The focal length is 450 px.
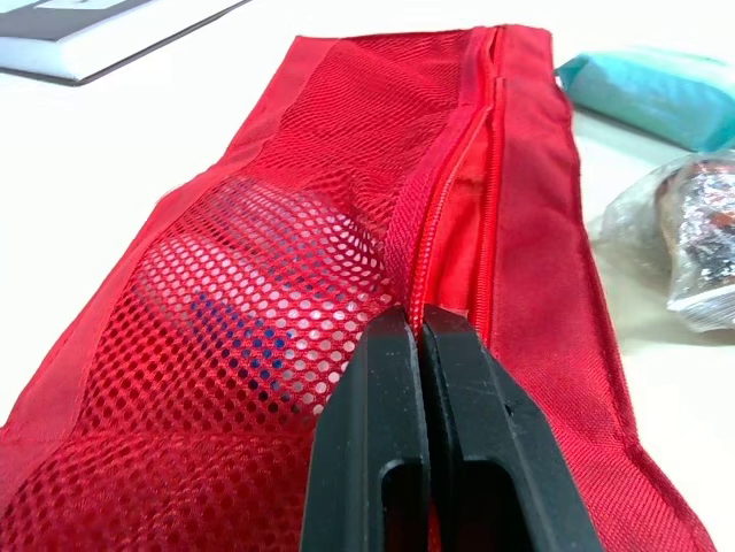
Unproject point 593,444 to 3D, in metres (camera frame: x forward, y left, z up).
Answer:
(0.102, -0.051, -0.038)

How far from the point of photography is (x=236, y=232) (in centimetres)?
14.0

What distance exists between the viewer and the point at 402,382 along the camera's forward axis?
0.214ft

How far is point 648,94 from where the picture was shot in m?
0.225

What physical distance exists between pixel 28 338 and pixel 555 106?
245 mm

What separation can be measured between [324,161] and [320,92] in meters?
0.055

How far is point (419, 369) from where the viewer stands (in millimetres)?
75

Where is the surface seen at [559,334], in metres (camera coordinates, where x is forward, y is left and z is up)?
(0.127, -0.053, -0.016)

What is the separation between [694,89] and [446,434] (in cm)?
24.0

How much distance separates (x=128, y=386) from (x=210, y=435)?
29 mm

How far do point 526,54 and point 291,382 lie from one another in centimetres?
21.2

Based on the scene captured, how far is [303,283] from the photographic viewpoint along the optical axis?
0.380 feet

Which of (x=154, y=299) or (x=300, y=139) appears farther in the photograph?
(x=300, y=139)

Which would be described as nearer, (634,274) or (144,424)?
(144,424)

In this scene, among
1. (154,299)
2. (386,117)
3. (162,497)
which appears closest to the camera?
(162,497)

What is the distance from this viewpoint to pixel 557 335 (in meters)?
0.126

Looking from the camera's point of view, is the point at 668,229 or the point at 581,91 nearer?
the point at 668,229

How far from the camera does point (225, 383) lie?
0.105m

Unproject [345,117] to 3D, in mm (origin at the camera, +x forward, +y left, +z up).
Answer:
(189, 10, 66)

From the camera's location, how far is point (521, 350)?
4.73 inches

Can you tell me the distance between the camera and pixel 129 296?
0.441 feet

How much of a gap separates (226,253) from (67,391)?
55 mm

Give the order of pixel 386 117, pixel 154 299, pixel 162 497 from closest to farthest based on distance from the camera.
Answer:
pixel 162 497
pixel 154 299
pixel 386 117
